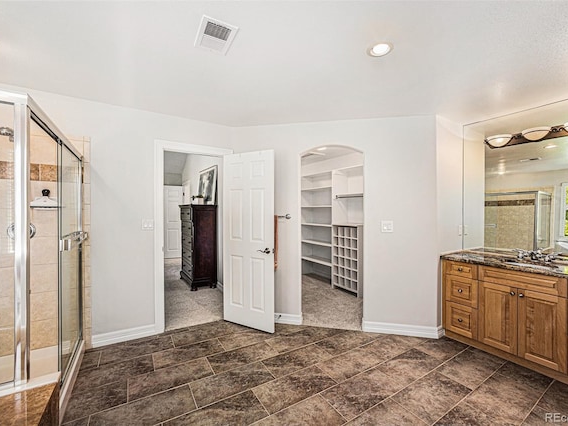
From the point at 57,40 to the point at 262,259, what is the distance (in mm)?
2452

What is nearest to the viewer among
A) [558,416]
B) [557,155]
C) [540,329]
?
[558,416]

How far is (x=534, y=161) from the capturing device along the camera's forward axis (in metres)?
2.73

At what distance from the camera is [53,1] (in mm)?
1455

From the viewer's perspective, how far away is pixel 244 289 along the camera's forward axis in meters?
3.17

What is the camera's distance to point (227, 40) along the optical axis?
5.65 ft

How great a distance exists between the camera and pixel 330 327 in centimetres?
313

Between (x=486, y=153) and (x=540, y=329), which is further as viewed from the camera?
(x=486, y=153)

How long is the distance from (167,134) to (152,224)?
41.8 inches

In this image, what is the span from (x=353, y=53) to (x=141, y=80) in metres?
1.78

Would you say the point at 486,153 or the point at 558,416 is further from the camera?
the point at 486,153

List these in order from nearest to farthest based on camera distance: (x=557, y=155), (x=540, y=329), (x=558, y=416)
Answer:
(x=558, y=416) → (x=540, y=329) → (x=557, y=155)

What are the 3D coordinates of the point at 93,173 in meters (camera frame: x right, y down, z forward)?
(-1.94, -0.40, 2.72)

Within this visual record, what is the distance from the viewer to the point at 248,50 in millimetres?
1829

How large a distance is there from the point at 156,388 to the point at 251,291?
4.26ft

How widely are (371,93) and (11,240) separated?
9.65 ft

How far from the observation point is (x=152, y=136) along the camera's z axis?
3013mm

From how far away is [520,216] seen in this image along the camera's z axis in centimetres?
278

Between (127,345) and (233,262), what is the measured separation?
134cm

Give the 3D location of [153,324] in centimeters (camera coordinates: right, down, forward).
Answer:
(-145, 124, 295)

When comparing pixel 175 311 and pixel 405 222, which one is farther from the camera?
pixel 175 311

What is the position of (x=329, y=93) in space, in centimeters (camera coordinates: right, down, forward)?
(44, -113, 246)

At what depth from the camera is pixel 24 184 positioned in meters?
1.28
